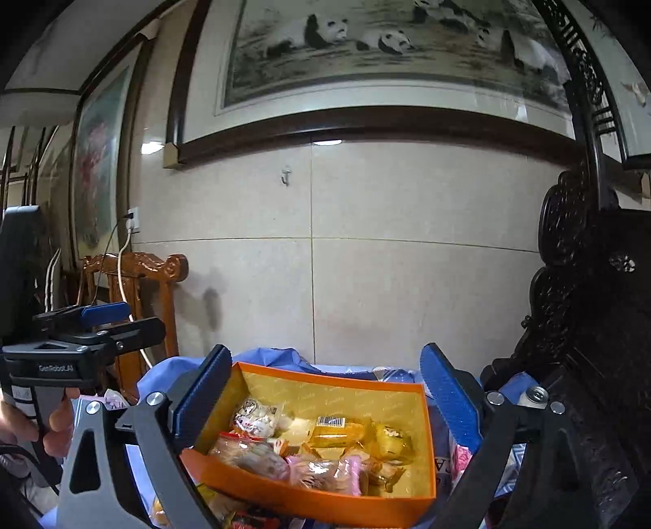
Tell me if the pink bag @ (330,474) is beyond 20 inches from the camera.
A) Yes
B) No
B) No

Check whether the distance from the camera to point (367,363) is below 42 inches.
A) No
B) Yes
B) Yes

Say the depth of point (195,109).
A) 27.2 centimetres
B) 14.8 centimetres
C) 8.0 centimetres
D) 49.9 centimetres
D) 49.9 centimetres

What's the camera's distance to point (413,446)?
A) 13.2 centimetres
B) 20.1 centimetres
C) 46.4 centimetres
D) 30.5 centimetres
D) 30.5 centimetres

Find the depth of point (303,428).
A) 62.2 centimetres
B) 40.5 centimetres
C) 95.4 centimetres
B) 40.5 centimetres

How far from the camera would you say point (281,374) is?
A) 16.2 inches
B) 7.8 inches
A) 16.2 inches

